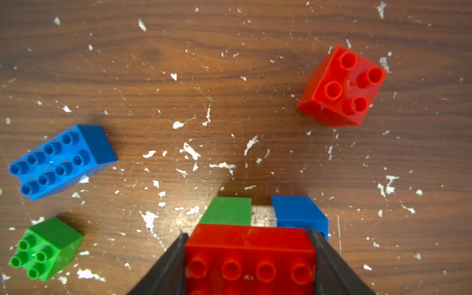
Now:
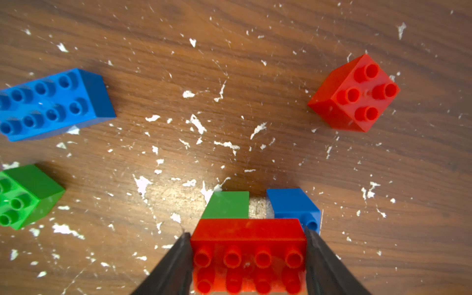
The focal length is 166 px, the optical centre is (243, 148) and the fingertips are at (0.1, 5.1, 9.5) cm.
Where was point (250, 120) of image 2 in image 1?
[241, 136]
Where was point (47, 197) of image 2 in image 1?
[68, 246]
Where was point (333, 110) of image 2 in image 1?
[323, 108]
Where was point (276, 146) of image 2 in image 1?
[272, 157]
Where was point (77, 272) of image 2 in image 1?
out of view
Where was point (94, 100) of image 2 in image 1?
[94, 150]
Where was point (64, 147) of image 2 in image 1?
[78, 196]
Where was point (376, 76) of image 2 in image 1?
[355, 64]
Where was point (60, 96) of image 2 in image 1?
[65, 152]
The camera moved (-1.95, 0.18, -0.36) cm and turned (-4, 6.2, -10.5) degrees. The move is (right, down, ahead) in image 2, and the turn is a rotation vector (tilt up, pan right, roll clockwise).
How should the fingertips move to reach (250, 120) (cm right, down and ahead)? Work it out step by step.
In image 1: (241, 136)
Lens distortion: small
With the camera's turn undone = (241, 136) rotated by (4, -6.2, 10.5) degrees = (226, 122)
Shift in x = 226 - 250 = -24 px
Pixels from centre = 226 - 243 = -17 px
Depth = (focal length * move right - pixels from centre * move ahead) / shift = (166 * (-1.95) - (-17) * (-0.36)) / (-24) = (-323.7 - 6.12) / (-24) = -329.82 / (-24) = 13.7 cm
Right of the camera = (x - centre x) * depth / focal length = (250 - 243) * 13.7 / 166 = 0.6 cm
Down from the camera = (y - centre y) * depth / focal length = (120 - 148) * 13.7 / 166 = -2.3 cm
Offset = (right, down, depth) - fingertips = (0.6, -2.3, 13.7) - (0.1, 5.1, 9.5) = (0.5, -7.4, 4.2) cm
Between the fingers? no
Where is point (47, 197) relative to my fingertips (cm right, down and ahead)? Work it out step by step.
In image 1: (68, 246)
Lens distortion: small
With the camera's turn undone = (68, 246) rotated by (4, -6.2, 10.5) degrees = (16, 205)
Shift in x = 16 - 47 = -31 px
Pixels from centre = 16 - 243 = -227 px
Depth = (focal length * move right - pixels from centre * move ahead) / shift = (166 * (-1.95) - (-227) * (-0.36)) / (-31) = (-323.7 - 81.72) / (-31) = -405.42 / (-31) = 13.1 cm
Right of the camera ~ -15.5 cm
Down from the camera ~ 3.6 cm
Offset = (right, down, depth) - fingertips = (-15.5, 3.6, 13.1) - (0.1, 5.1, 9.5) = (-15.6, -1.5, 3.6) cm
Between the fingers? no
